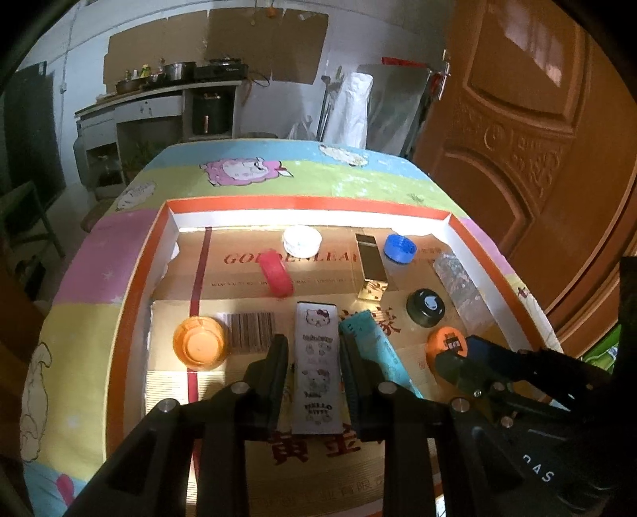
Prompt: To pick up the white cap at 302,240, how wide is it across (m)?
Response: 0.031 metres

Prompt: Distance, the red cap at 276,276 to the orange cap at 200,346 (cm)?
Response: 6.2 centimetres

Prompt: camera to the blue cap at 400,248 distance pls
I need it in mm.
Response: 217 millimetres

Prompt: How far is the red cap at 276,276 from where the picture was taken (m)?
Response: 0.150 metres

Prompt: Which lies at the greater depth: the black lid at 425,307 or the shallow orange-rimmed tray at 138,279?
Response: The black lid

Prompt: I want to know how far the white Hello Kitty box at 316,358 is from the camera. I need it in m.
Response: 0.124 metres

